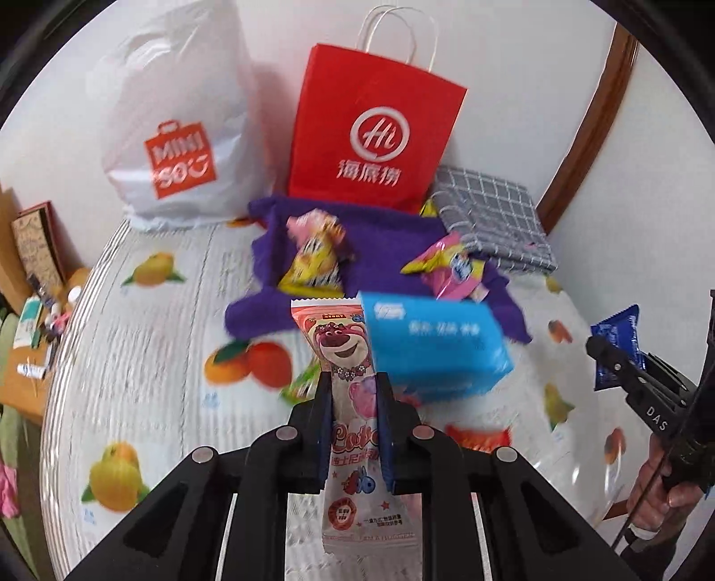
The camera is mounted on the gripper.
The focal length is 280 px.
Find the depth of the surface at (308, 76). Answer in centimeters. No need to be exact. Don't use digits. Twenty-four centimetres.
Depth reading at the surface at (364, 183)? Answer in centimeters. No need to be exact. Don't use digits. Thirty-eight centimetres.
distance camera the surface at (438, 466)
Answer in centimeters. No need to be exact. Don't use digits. Six centimetres.
